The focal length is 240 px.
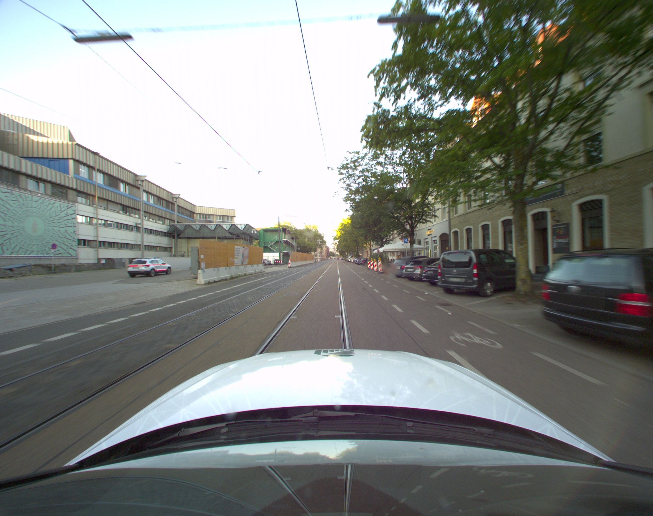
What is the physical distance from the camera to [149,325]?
20.0ft

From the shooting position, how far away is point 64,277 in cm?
2079

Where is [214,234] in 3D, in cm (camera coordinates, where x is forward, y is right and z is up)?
(5176, -2477, 457)

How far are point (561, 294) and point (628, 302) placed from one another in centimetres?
92

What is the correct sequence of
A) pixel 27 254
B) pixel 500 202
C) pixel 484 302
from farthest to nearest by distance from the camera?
pixel 27 254
pixel 500 202
pixel 484 302

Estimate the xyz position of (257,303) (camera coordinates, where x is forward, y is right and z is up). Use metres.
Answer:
(8.51, -2.55, -1.62)

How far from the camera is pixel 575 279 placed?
4253mm

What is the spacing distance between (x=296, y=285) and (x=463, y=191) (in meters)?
9.44

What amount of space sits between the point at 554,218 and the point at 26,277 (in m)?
37.1

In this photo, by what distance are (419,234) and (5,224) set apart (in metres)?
42.3

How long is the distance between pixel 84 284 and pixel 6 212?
15799 mm

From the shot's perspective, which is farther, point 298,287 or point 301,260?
point 301,260

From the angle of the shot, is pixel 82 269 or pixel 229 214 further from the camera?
pixel 229 214

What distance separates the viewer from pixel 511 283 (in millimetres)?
9279

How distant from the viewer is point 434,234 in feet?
86.7

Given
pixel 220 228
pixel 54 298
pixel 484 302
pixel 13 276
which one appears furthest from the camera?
pixel 220 228

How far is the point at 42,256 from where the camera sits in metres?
25.8

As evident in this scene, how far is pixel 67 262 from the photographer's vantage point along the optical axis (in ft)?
94.4

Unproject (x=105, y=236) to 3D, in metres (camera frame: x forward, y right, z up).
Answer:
(34.53, -31.82, 2.78)

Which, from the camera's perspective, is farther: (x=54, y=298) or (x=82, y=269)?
(x=82, y=269)

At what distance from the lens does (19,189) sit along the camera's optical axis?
79.0ft

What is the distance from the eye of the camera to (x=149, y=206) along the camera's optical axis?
44.6 m

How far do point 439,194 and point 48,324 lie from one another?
1426cm
